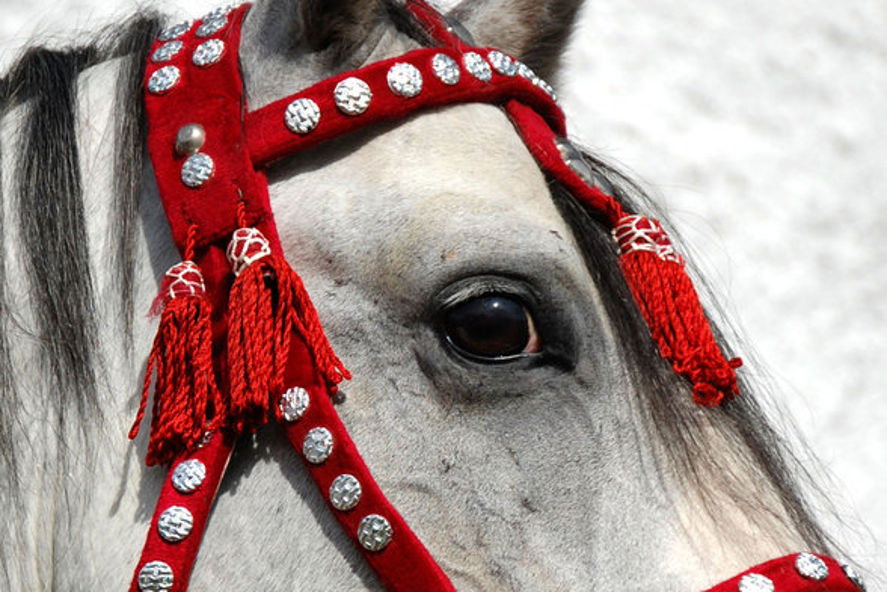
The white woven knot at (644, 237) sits 0.772m from the camera.
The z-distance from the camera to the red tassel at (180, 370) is 0.713m.
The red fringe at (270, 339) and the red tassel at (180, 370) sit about 0.039m from each other.
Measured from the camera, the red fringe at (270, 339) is 0.710m away.
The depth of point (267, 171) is 0.755m.
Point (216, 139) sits 0.747m from the camera.
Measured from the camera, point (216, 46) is 0.776m away.
